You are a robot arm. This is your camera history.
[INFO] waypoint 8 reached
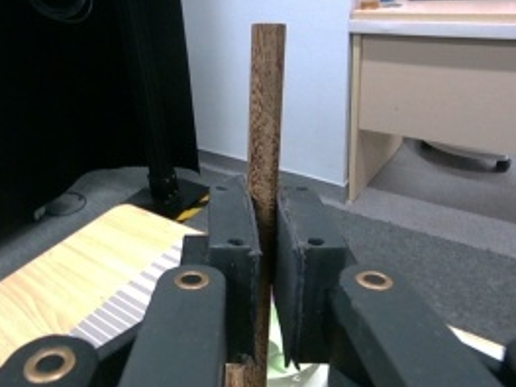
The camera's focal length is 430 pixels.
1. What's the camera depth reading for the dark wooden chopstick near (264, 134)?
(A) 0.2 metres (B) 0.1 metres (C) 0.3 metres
(B)
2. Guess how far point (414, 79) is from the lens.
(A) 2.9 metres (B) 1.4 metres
(B)
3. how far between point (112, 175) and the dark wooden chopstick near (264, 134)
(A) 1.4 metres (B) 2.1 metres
(B)
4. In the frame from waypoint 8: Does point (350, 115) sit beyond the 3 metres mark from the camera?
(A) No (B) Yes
(A)
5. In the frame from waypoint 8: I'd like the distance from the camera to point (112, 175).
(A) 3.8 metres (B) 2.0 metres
(B)
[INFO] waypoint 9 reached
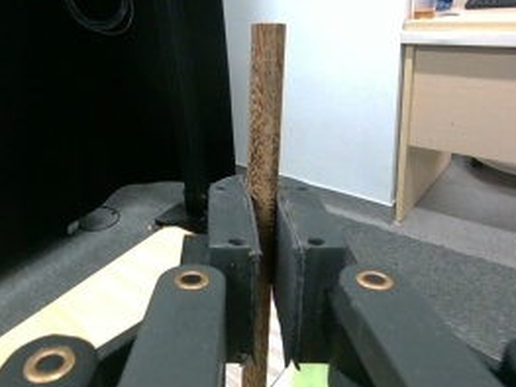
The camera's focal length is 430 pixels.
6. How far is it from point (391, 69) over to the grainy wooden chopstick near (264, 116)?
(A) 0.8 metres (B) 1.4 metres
(B)
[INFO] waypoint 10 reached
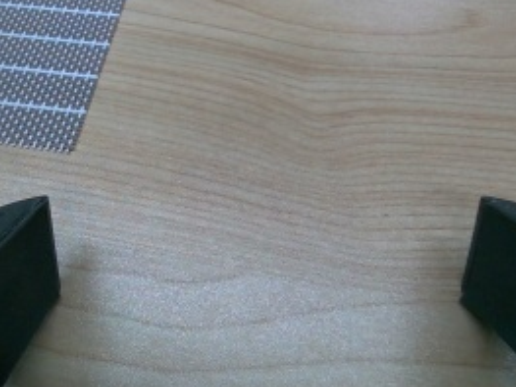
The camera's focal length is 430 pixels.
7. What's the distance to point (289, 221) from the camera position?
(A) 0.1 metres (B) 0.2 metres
(A)
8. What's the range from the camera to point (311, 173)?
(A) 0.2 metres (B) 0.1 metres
(B)
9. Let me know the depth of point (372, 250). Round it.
0.1 metres
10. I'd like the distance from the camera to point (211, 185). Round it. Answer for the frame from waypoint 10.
0.1 metres
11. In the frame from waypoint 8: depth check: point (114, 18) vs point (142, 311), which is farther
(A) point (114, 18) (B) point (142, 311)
(A)
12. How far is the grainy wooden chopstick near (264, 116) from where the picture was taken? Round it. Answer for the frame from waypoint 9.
0.1 metres
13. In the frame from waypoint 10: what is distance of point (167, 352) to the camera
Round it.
0.1 metres
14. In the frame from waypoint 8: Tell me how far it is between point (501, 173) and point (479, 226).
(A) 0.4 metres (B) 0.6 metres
(A)
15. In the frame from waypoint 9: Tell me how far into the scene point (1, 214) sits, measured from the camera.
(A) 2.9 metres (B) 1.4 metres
(B)
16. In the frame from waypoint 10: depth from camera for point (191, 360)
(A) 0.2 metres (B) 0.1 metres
(B)
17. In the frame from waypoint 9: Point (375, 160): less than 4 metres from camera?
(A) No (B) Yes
(B)
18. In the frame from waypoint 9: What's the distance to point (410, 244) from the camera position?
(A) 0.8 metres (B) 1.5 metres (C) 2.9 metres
(B)
